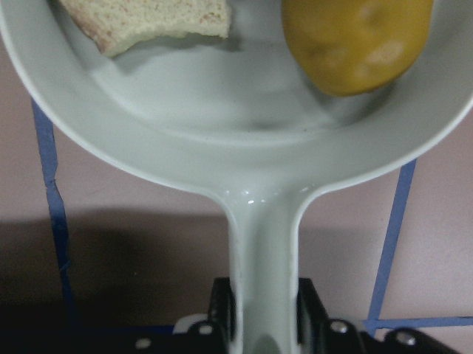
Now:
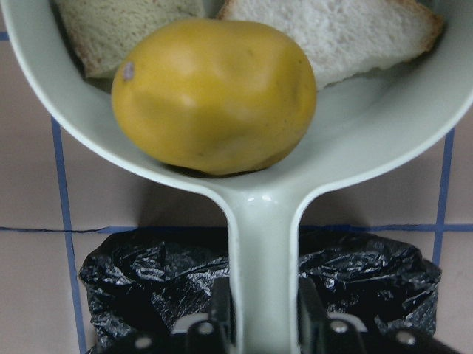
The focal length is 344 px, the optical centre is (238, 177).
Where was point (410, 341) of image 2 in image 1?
on the gripper
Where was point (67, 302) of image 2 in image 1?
out of view
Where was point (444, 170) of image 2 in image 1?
[388, 246]
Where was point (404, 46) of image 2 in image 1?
out of view
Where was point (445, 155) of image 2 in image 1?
[391, 224]
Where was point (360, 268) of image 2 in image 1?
out of view
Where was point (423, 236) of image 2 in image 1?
hidden
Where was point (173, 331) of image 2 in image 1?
on the gripper
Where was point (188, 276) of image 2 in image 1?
out of view
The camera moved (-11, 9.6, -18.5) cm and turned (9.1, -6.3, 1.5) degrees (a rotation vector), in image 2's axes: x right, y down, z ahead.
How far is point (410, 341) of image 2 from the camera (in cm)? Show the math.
In image 1: it moves with the camera, so can't triangulate
Depth by eye: about 10.7 cm
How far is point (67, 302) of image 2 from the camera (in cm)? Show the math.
In image 1: out of view, so can't triangulate
Depth by eye: about 46.5 cm
